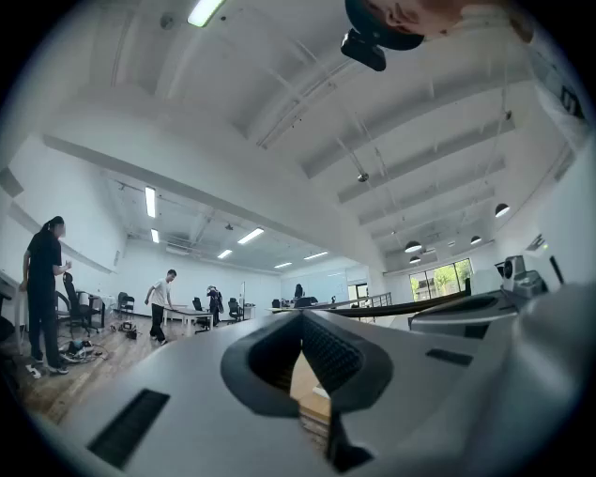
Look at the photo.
[INFO] nearer of the spot at <354, 245> and the spot at <278, 215>: the spot at <278, 215>
[INFO] viewer distance to the spot at <303, 115>: 5.8 ft
[INFO] the spot at <318, 134>/the spot at <364, 198> closer to camera: the spot at <318, 134>
